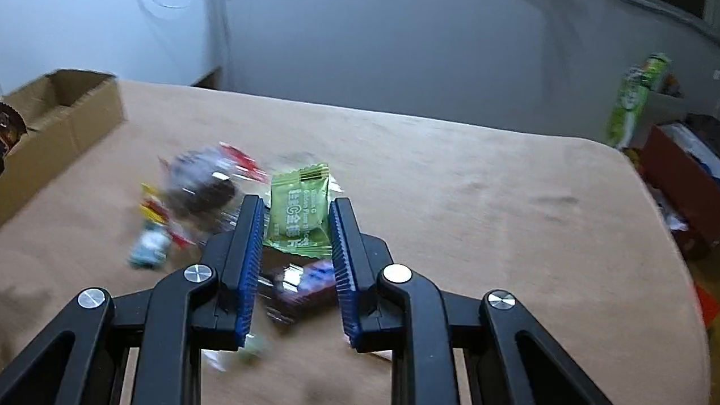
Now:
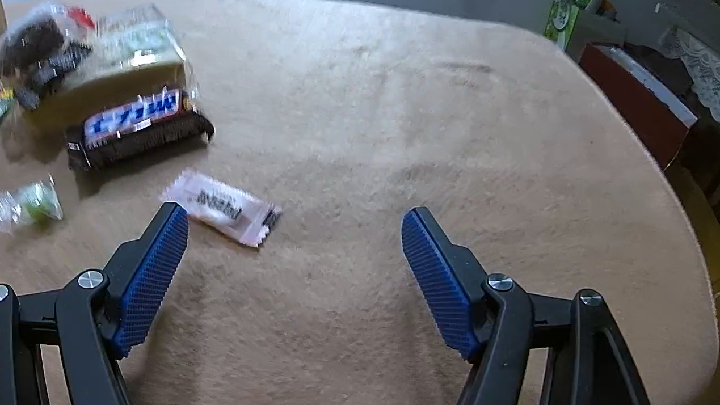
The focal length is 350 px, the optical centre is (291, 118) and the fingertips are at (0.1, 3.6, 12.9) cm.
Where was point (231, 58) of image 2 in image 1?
[370, 196]
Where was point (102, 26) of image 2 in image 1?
[270, 177]
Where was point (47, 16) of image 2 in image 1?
[221, 172]
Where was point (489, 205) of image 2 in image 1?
[563, 331]
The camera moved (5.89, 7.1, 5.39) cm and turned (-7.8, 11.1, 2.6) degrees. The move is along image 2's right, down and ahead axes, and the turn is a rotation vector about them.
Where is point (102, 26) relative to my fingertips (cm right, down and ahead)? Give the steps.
Same point in image 1: (270, 177)
Lens distortion: too large to triangulate
Estimated depth: about 20.0 cm
Right of the camera: about -12.4 cm
Down from the camera: about -6.0 cm
From the fingertips = (right, down, depth) - fingertips = (-12.4, -6.0, 20.0) - (0.1, 3.6, 12.9) = (-12.5, -9.6, 7.1) cm
Would closing now pinch that exact spot? no
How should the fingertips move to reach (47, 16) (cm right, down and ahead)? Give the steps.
Same point in image 1: (221, 172)
Lens distortion: too large to triangulate
Estimated depth: about 17.3 cm
Right of the camera: about -15.3 cm
Down from the camera: about -6.4 cm
From the fingertips = (right, down, depth) - fingertips = (-15.3, -6.4, 17.3) - (0.1, 3.6, 12.9) = (-15.4, -10.0, 4.4) cm
Would closing now pinch that exact spot? no
